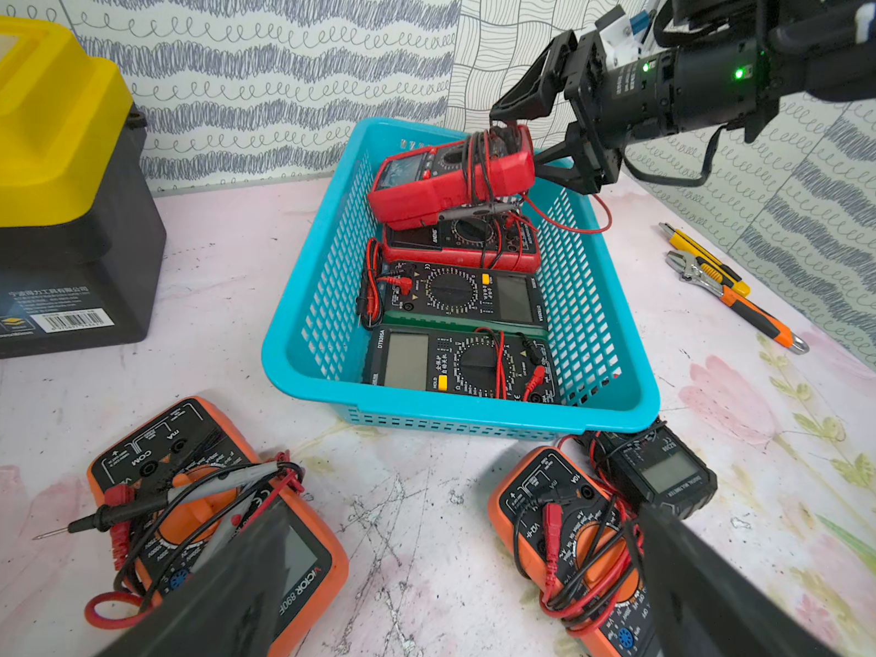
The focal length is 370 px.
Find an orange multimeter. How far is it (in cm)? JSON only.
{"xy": [135, 463], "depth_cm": 23.9}
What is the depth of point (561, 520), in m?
0.25
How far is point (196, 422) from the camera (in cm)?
25.9
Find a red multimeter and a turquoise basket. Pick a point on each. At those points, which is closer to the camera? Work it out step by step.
Red multimeter: at (422, 180), depth ≈ 36.7 cm
Turquoise basket: at (315, 348), depth ≈ 27.1 cm
Comparison: 27.1 < 36.7
Closer: turquoise basket
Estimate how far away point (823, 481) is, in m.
0.36
